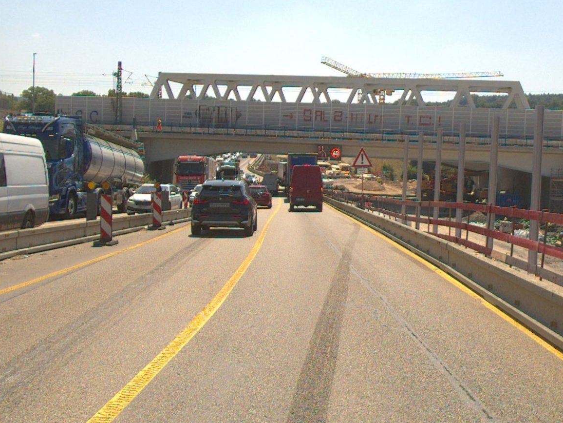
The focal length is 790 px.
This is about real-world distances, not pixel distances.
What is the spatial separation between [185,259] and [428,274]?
520cm

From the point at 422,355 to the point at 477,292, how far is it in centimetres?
443

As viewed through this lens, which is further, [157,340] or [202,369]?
[157,340]

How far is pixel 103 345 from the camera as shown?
301 inches

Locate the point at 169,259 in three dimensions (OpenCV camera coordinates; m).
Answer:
(-2.26, 0.92, 16.19)

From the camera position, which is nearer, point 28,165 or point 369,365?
point 369,365

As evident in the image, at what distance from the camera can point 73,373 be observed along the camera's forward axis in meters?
6.60

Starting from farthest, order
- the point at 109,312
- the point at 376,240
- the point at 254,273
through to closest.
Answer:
the point at 376,240, the point at 254,273, the point at 109,312

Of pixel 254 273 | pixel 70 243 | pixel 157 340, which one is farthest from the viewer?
pixel 70 243

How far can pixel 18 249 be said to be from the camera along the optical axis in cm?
1687

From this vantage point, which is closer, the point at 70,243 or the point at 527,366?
the point at 527,366

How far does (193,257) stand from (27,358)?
32.2 feet

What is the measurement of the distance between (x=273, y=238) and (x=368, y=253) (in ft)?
17.4

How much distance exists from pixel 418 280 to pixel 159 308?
187 inches

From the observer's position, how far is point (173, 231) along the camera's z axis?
26109 millimetres

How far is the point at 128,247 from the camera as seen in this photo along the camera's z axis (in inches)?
744

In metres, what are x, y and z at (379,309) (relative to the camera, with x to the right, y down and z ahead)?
(1.23, 1.17, 9.84)

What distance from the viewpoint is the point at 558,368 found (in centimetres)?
663

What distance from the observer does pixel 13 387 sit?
615cm

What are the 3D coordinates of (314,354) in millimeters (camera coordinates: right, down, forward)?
(312, 1254, 7301)

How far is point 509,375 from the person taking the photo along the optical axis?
20.9 feet

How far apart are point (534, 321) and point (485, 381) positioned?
8.35 ft

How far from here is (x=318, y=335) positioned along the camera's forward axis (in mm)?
8106
